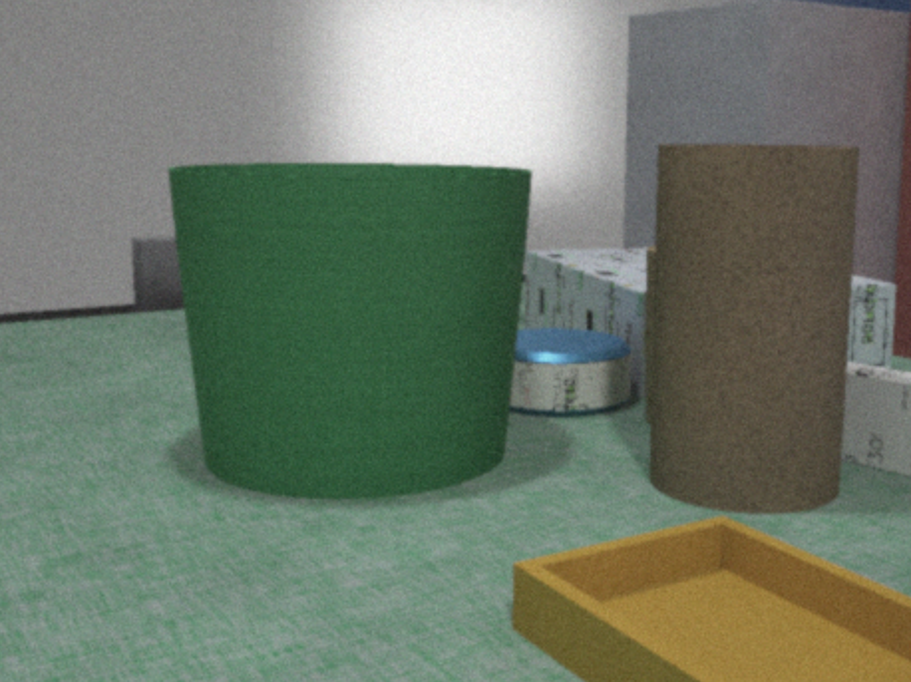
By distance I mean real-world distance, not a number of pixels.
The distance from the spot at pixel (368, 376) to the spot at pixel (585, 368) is 17.3 cm.
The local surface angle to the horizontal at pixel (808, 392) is 90°.
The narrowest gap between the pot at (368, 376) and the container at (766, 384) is 5.8 cm.
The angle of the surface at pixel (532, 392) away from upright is 0°.
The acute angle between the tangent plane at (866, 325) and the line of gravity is 0°.
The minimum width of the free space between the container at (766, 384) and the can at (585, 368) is 8.5 cm.
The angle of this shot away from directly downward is 79°.
